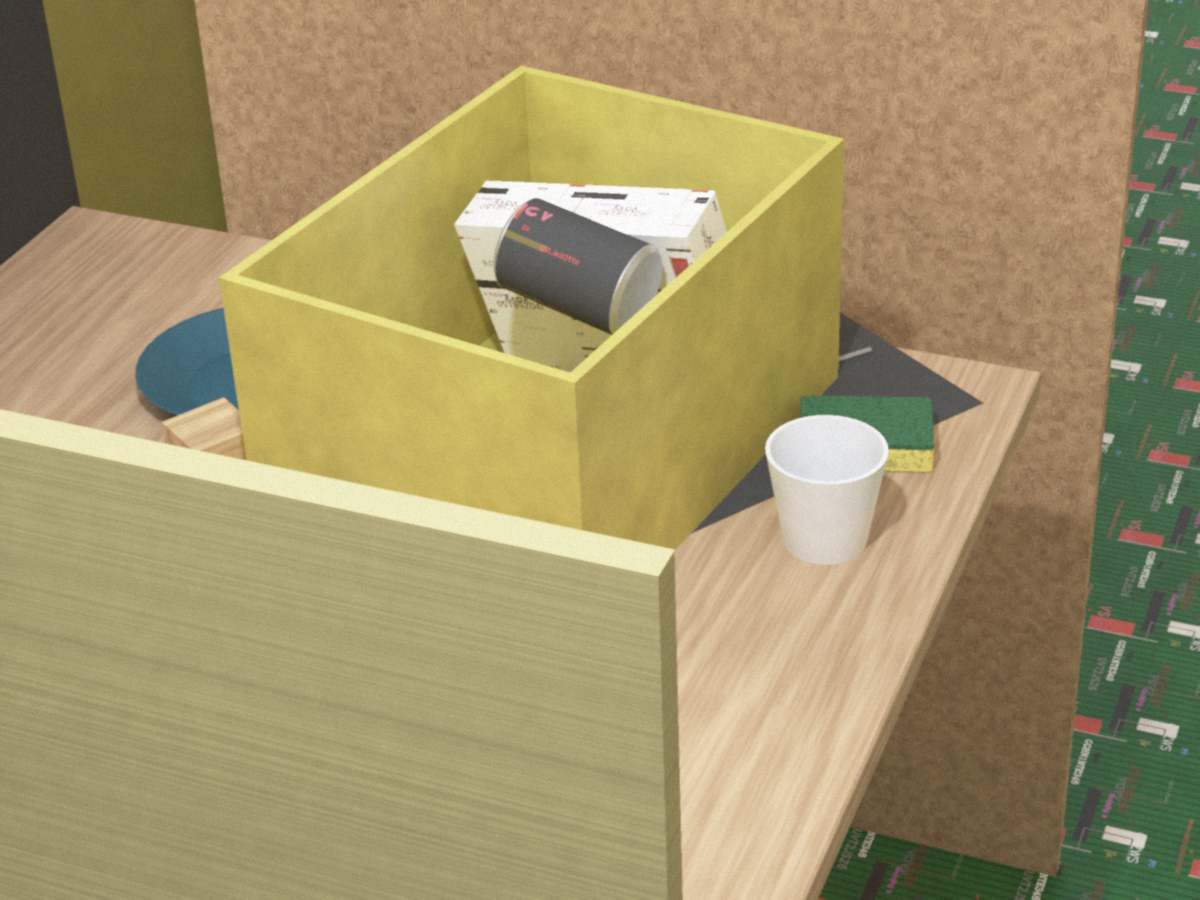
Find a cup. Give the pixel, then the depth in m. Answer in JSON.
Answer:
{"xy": [823, 506], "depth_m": 1.671}

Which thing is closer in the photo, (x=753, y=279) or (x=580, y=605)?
(x=580, y=605)

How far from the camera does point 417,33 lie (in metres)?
2.324

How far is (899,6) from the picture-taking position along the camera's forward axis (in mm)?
2109

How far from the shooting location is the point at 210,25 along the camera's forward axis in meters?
2.416

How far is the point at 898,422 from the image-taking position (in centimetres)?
181.5

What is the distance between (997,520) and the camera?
2377 mm

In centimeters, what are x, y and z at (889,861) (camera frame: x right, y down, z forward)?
(33.1, 47.1, 264.2)

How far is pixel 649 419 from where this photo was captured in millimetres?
1634

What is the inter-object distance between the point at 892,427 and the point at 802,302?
0.397 feet

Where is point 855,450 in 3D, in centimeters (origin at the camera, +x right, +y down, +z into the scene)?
(19.1, 0.0, 172.7)

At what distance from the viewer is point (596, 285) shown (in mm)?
1702

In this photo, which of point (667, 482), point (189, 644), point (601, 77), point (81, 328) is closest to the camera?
point (189, 644)

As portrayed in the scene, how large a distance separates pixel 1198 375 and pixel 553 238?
198.0 centimetres

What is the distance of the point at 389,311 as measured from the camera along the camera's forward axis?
1.844m

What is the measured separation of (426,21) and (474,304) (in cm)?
47.5

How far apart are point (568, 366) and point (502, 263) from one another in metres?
0.183

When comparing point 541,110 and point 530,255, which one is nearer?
point 530,255
